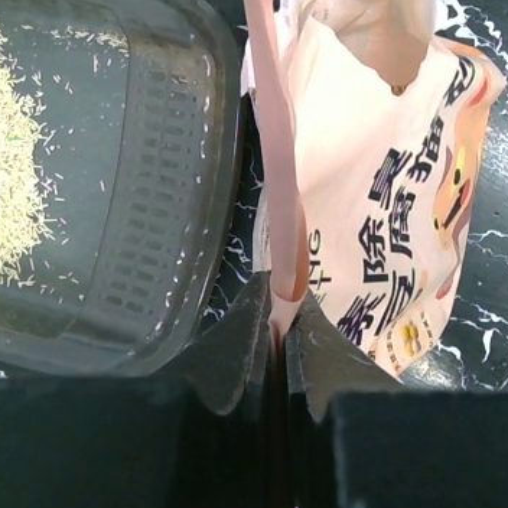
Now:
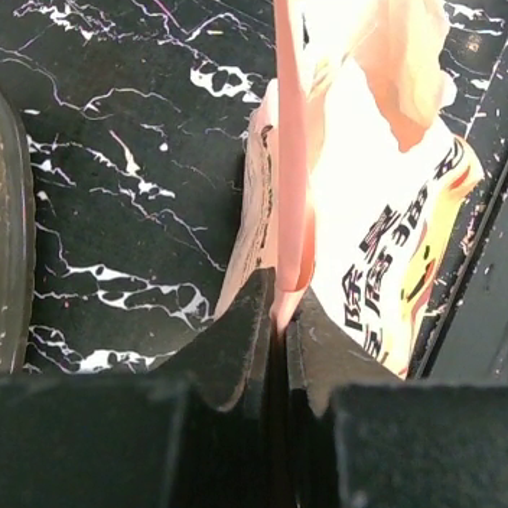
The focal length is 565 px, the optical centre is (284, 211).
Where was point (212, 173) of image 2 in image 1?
hidden
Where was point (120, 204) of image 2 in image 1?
hidden
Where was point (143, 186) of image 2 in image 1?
hidden
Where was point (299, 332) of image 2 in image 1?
on the gripper
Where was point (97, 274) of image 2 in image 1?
hidden
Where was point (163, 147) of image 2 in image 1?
hidden
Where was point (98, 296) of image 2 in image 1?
hidden
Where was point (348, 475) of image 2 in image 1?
on the gripper
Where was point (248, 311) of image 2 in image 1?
on the gripper
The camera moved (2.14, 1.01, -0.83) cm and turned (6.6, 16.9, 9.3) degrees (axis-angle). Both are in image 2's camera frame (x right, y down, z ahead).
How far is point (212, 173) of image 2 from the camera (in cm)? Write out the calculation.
In image 1: hidden, so can't triangulate
Depth by eye ≈ 40.2 cm
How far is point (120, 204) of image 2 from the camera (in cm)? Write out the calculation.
In image 1: hidden, so can't triangulate
Depth by eye ≈ 39.5 cm
